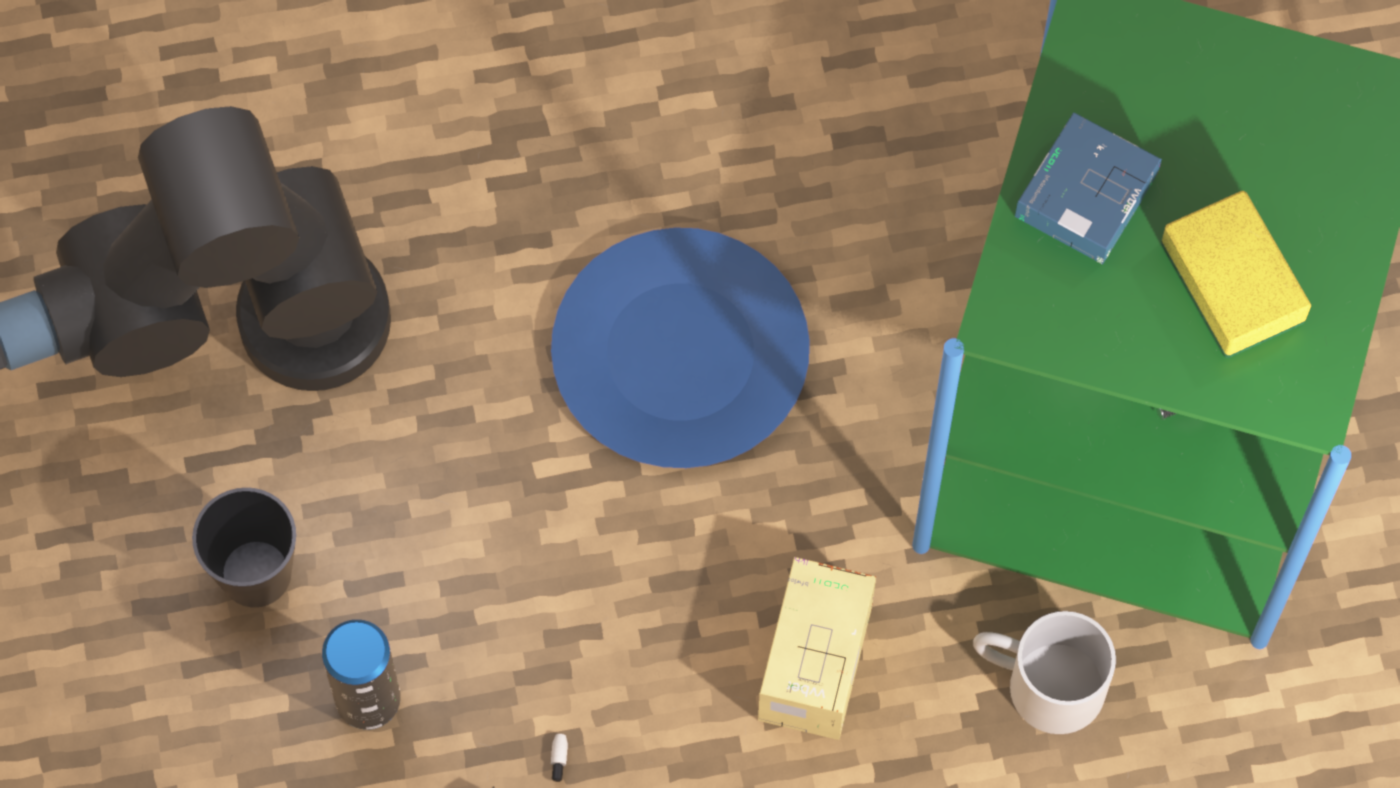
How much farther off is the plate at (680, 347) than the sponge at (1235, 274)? 0.49 metres
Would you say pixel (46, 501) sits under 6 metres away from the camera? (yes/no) yes
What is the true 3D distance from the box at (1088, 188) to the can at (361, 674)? 0.69 metres
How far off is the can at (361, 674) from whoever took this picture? 3.16 metres
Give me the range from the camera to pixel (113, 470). 3.36 metres
